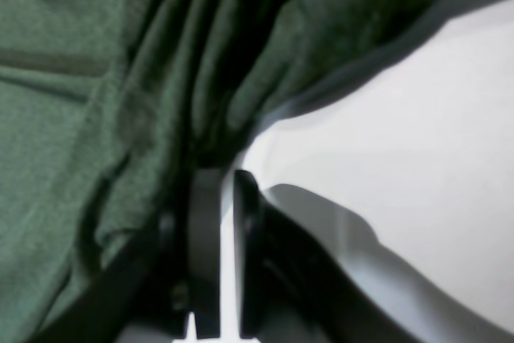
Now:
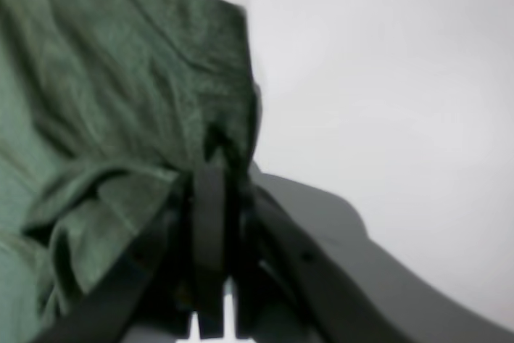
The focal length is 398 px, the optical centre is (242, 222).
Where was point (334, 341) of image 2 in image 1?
on the gripper
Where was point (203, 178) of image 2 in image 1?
on the gripper
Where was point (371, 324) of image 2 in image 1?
on the gripper
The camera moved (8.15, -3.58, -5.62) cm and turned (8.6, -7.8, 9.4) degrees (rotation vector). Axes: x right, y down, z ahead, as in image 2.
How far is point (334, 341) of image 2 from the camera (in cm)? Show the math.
In image 1: it moves with the camera, so can't triangulate
Depth ≈ 6.2 cm
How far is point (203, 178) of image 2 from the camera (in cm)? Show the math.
In image 1: it moves with the camera, so can't triangulate
Depth ≈ 10.5 cm
